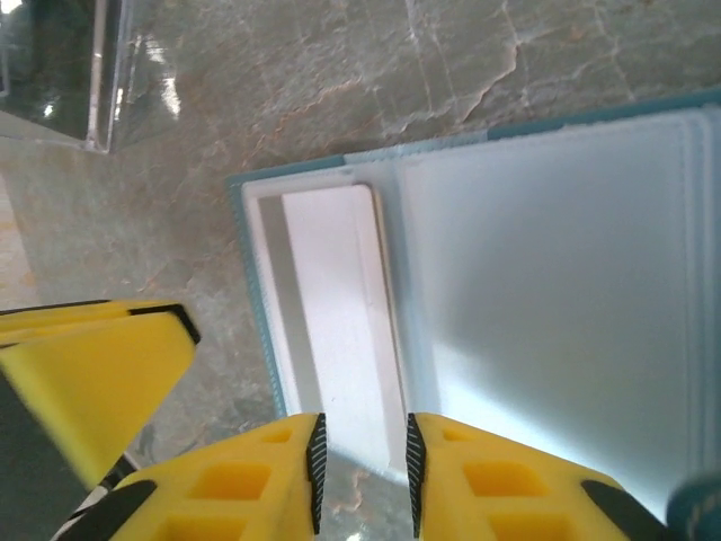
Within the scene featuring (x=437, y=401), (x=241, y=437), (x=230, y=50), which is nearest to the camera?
(x=241, y=437)

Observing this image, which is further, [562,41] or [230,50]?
[230,50]

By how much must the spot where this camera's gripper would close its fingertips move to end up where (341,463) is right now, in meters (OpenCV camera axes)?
(-0.009, 0.041, 0.076)

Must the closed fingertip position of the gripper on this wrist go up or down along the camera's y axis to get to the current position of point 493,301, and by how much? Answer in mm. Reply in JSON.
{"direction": "up", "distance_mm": 27}

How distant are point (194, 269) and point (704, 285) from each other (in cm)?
19.5

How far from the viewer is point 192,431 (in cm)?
27.5

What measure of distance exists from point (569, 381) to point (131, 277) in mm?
261

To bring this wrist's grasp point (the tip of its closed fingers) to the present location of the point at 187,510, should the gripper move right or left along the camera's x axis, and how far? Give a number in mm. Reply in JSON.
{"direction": "left", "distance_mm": 24}

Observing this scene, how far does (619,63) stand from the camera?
76mm

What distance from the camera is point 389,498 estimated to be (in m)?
0.16

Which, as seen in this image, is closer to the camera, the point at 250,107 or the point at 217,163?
the point at 250,107

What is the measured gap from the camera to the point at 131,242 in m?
0.26

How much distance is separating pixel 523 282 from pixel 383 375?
2.17 inches

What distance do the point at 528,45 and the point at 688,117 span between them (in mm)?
31

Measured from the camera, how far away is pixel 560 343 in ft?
0.30

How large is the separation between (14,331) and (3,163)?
1.395 feet

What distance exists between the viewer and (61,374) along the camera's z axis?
92mm

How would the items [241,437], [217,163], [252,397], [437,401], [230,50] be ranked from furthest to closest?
[252,397], [217,163], [230,50], [437,401], [241,437]

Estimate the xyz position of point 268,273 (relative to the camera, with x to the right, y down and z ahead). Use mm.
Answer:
(-35, 2, 159)

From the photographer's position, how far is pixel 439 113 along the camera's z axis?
102 millimetres

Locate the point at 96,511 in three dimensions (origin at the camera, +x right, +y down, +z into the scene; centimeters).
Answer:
(-3.5, 3.2, 5.6)

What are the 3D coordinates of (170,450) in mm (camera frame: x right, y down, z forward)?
(-141, 133, 316)

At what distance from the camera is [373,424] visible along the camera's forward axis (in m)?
0.14

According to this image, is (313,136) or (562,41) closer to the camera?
(562,41)

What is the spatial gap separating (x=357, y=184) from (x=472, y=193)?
0.03 metres

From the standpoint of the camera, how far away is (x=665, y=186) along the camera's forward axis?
7.4cm

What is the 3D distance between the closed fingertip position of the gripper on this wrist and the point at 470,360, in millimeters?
32
